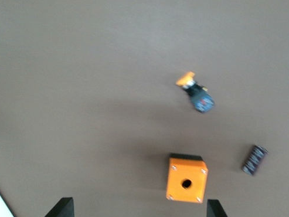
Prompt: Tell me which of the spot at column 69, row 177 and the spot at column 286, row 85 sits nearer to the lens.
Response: The spot at column 286, row 85 sits closer.

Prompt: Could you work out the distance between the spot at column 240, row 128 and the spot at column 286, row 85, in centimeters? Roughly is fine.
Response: It's about 13 cm.

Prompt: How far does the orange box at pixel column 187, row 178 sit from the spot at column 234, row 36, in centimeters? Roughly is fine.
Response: That's roughly 29 cm.

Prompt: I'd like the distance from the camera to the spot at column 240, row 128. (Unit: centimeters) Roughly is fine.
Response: Somewhere near 47 cm.

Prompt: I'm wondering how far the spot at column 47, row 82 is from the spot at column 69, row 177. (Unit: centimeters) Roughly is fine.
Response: Looks like 22 cm.

